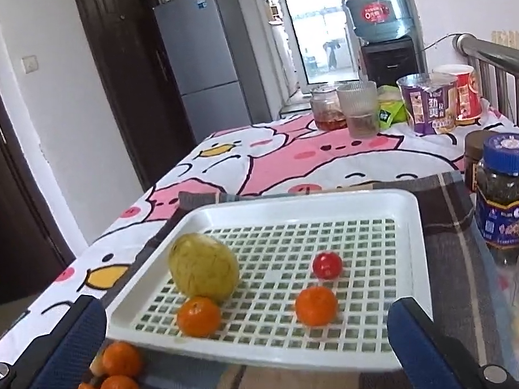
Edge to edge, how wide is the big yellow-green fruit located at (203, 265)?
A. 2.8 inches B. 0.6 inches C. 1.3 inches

A. 2.8 inches

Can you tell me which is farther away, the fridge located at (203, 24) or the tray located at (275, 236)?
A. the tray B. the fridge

B. the fridge

